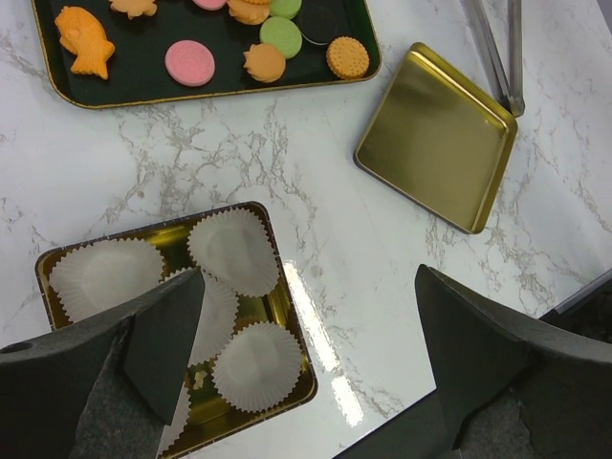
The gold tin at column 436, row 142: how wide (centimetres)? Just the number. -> 17
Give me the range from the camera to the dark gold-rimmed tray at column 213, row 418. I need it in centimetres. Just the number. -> 30
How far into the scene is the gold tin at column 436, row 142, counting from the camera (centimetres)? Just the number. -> 44
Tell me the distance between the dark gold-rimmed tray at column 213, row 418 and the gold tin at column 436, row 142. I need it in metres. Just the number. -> 0.37
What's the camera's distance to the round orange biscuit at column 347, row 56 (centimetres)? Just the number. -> 40
